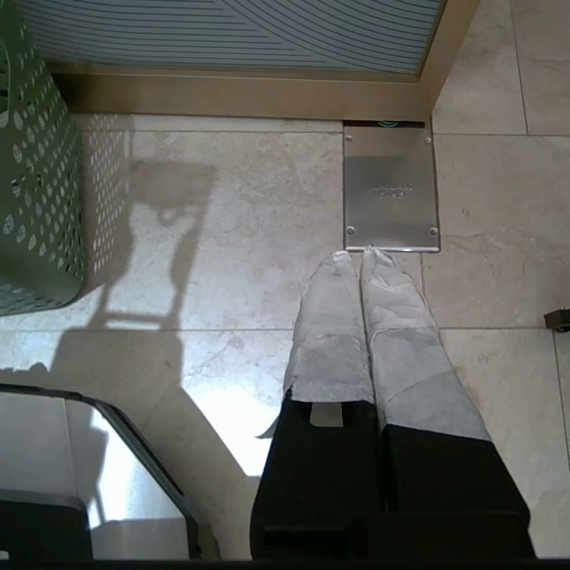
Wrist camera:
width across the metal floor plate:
146 millimetres
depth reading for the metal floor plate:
793 millimetres
